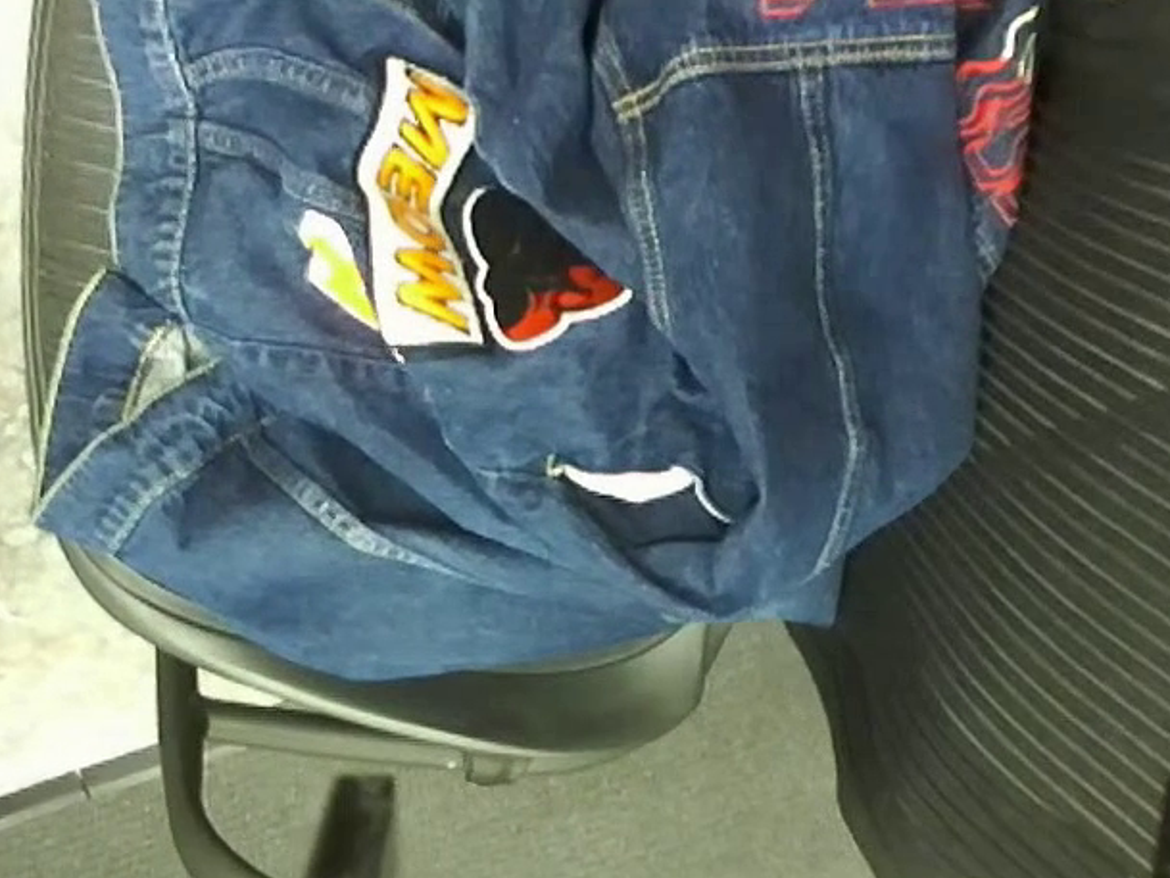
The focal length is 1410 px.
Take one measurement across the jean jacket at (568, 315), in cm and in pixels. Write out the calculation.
Actual span ≈ 48.5 cm
Endpoints: (24, 315), (984, 315)
Span in pixels = 984 − 24 = 960 px
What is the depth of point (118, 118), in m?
0.691
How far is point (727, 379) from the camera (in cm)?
54.8
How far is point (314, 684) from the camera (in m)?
0.802
